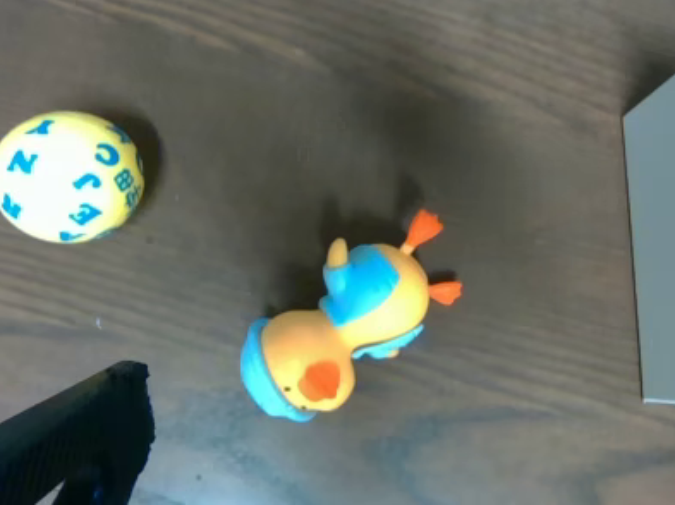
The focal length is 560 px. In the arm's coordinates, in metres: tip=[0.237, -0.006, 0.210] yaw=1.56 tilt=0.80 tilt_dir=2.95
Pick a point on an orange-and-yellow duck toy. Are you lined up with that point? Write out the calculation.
Orange-and-yellow duck toy: pixel (304, 344)
Where the gripper would land, going straight down: (339, 387)
Error right in the image ≈ -0.017 m
Error up in the image ≈ 0.020 m
Image right, in the arm's axes = (cos(yaw), sin(yaw)) = (cos(1.56), sin(1.56)) = (0.011, 1.000)
Image up, in the arm's axes = (-sin(yaw), cos(yaw)) = (-1.000, 0.011)
Move = error right × image right + error up × image up = -0.017 × (0.011, 1.000) + 0.020 × (-1.000, 0.011) = (-0.020, -0.017) m
New position = tip + move = (0.237, -0.006) + (-0.020, -0.017) = (0.217, -0.023) m
Distance to move = √((-0.020)² + (-0.017)²) = 0.026 m
Lined up (within 0.02 m)? 0.026 ≥ 0.02, so no
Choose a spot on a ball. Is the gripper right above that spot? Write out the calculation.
Ball: pixel (67, 184)
Where the gripper would land, going straight down: (339, 387)
Error right in the image ≈ -0.128 m
Error up in the image ≈ 0.087 m
Image right, in the arm's axes = (cos(yaw), sin(yaw)) = (cos(1.56), sin(1.56)) = (0.011, 1.000)
Image up, in the arm's axes = (-sin(yaw), cos(yaw)) = (-1.000, 0.011)
Move = error right × image right + error up × image up = -0.128 × (0.011, 1.000) + 0.087 × (-1.000, 0.011) = (-0.088, -0.127) m
New position = tip + move = (0.237, -0.006) + (-0.088, -0.127) = (0.149, -0.133) m
Distance to move = √((-0.088)² + (-0.127)²) = 0.155 m
Lined up (within 0.02 m)? 0.155 ≥ 0.02, so no
